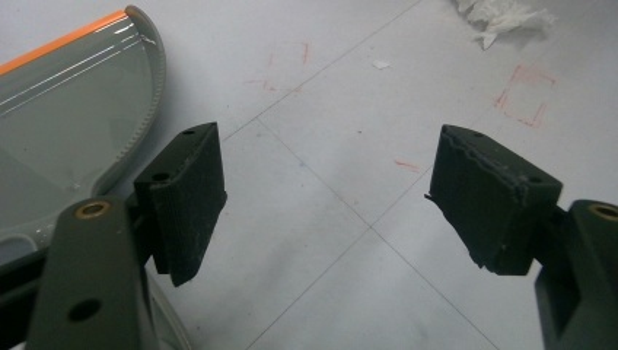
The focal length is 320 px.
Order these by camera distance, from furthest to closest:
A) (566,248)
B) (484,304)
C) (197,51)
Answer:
(197,51) > (484,304) > (566,248)

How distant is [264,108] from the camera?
0.638 feet

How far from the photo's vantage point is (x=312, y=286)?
0.148 metres

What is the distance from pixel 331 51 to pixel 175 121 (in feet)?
0.367

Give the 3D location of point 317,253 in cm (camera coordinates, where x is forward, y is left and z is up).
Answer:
(15.5, -0.4, -3.8)

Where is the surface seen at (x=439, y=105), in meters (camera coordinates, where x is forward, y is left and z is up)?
(0.194, -0.080, 0.043)

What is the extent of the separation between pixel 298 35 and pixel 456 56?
110 millimetres

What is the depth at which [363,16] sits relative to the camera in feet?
0.756

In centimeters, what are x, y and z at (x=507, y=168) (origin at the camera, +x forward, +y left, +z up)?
(7.9, -5.0, 0.2)

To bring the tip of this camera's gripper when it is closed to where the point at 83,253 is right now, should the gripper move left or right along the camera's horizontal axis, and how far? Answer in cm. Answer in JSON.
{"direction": "left", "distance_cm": 4.9}

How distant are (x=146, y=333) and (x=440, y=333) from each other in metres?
0.130

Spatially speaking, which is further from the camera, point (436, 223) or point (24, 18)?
point (24, 18)

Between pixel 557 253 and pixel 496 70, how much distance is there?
0.572 ft

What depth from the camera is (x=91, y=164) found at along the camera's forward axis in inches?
6.98

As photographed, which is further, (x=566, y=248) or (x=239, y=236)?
(x=239, y=236)

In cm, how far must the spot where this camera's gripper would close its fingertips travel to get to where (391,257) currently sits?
7.4

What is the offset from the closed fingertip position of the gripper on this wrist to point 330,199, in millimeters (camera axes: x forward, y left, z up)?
(60, -6, -17)

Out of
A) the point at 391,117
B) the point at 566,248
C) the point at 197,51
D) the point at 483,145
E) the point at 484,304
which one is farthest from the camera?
the point at 197,51

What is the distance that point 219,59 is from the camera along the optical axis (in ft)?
0.700

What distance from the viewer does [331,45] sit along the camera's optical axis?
0.218 metres

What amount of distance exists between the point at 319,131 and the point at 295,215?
0.053m

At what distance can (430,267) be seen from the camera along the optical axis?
0.152m

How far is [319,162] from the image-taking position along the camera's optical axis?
178mm

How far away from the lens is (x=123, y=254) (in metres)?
0.061

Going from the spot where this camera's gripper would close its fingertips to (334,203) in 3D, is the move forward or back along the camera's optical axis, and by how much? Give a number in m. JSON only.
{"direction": "forward", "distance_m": 0.059}

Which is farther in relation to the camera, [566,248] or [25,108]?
[25,108]

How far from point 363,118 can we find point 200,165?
0.124 metres
